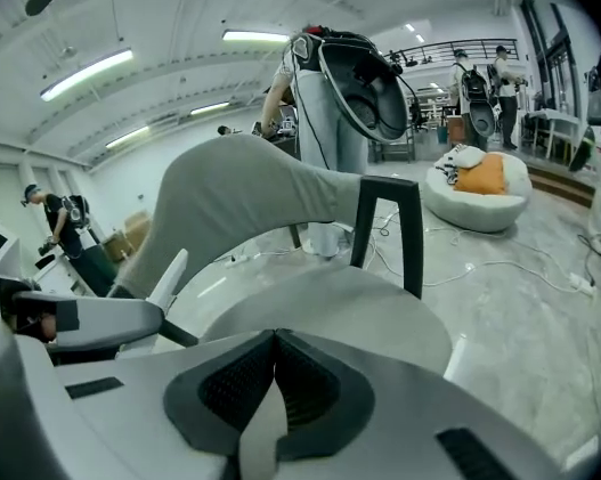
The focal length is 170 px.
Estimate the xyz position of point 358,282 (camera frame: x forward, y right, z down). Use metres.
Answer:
(0.346, 0.121, 0.086)

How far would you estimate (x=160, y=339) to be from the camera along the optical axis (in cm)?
77.4

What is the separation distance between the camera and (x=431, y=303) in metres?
0.680

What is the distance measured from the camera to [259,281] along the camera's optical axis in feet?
3.573

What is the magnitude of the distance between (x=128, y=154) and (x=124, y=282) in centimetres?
635.2

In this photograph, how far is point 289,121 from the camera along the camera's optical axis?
998 millimetres

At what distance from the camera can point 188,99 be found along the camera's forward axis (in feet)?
10.562

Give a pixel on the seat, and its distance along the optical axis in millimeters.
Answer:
(351, 306), 296 millimeters

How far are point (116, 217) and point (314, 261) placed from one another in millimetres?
6176

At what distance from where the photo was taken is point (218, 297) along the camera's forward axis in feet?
3.391

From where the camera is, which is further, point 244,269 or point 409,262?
point 244,269

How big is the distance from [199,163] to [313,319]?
0.418 metres

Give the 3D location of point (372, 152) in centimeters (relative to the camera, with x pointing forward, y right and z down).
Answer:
(330.2, 151.0, -180.0)

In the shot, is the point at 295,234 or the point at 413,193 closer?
the point at 413,193

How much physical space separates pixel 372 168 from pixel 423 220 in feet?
6.648

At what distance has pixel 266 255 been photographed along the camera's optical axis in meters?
1.329

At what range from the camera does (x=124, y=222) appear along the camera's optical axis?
2.481 meters

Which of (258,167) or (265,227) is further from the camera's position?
(265,227)
